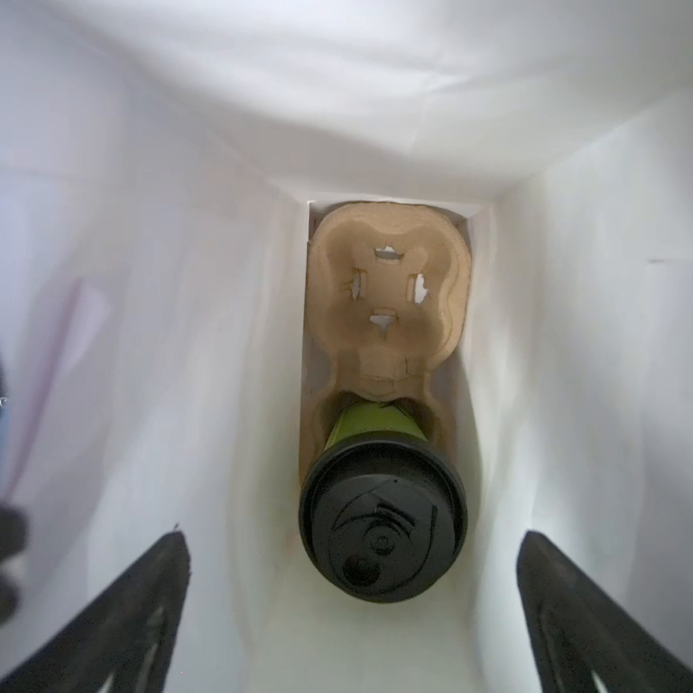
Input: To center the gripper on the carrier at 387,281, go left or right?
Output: right
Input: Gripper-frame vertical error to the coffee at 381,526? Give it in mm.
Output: down: 79 millimeters
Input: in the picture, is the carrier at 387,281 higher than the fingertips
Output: yes
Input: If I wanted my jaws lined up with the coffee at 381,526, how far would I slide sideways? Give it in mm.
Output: right: 17 millimeters
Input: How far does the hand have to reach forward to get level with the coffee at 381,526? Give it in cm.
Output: 7.0 centimeters
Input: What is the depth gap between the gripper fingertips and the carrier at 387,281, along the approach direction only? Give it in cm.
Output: 20.0 centimeters
